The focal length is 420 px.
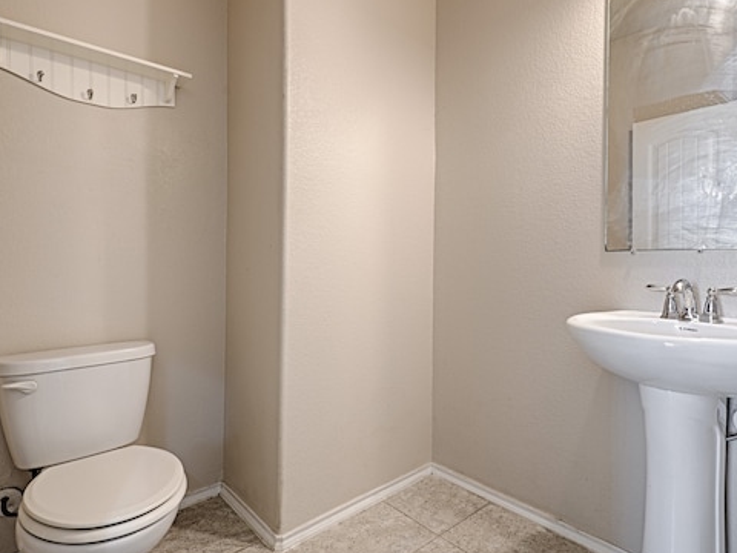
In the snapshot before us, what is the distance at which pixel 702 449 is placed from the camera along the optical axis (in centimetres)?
102

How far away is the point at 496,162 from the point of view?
1664 mm

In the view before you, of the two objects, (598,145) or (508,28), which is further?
(508,28)

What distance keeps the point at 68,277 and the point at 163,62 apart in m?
0.90

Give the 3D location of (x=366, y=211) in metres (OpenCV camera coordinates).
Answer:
(0.00, -0.27, 1.70)

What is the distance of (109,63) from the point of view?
5.21 ft

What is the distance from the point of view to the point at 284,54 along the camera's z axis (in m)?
1.45

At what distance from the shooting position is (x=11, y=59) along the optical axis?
4.71ft

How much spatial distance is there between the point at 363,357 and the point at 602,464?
3.06ft

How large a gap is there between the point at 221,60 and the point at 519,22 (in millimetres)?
1256

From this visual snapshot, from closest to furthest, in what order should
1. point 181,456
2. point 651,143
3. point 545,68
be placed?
point 651,143, point 545,68, point 181,456

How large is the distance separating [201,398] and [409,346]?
90 cm

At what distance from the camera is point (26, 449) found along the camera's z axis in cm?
138

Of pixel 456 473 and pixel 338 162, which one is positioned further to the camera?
pixel 456 473

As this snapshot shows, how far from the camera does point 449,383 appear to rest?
6.30ft

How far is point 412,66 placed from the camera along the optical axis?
1.83m

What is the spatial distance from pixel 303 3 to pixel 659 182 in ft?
4.41

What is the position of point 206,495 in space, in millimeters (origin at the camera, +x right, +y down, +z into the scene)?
(-670, 916, 1881)

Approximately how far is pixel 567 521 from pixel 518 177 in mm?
1278

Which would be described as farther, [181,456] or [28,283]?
[181,456]

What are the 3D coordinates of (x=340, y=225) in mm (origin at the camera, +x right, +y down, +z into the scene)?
(-102, -200, 1625)

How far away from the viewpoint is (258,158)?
163cm

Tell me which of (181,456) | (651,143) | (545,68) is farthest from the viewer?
(181,456)
